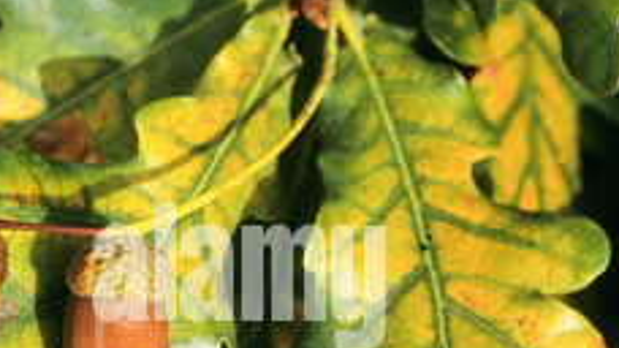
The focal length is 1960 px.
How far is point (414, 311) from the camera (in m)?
0.285
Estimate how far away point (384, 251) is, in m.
0.289
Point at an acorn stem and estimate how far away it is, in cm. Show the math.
Position in the image: (278, 145)
Opposite edges: (147, 232), (343, 1)
Span in pixels = sqrt((343 - 147)^2 + (232 - 1)^2) = 303 px
Real span: about 4.5 cm
Distance = focal length * real span / span in pixels = 1960 * 4.5 / 303 = 29.1 cm
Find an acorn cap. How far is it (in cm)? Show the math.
Position in the image: (120, 270)
Opposite edges: (69, 267), (172, 275)
Span in pixels = sqrt((172 - 69)^2 + (275 - 267)^2) = 103 px
Real span: about 1.4 cm
Distance = focal length * real span / span in pixels = 1960 * 1.4 / 103 = 26.6 cm
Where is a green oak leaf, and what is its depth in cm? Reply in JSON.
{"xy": [449, 346], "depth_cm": 28.4}
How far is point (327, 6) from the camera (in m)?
0.297
